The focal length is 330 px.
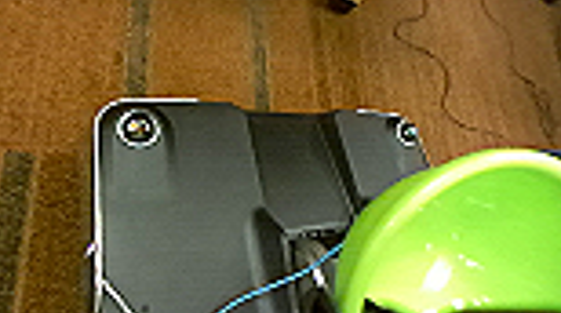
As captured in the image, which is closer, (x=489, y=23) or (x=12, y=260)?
(x=12, y=260)

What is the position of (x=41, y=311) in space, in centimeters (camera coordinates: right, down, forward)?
(-43.2, 28.1, 59.0)

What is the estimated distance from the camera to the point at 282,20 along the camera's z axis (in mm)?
1030

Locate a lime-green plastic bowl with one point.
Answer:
(468, 238)

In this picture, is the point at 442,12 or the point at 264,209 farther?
the point at 442,12

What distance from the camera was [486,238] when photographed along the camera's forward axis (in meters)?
0.143

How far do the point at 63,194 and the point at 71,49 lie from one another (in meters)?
0.331

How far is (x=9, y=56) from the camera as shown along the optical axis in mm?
673

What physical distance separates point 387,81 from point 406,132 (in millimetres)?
452

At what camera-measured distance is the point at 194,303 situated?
407mm

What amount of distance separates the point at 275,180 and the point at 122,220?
0.807 feet

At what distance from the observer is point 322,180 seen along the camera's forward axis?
61.5cm

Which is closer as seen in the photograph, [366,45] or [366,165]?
[366,165]

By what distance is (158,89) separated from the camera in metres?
0.784

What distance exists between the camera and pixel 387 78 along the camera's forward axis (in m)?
1.145

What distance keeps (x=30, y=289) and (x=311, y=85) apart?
2.702 ft

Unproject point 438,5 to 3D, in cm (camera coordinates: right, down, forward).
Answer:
(64.8, -62.0, 137.0)

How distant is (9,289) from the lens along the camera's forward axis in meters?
0.575
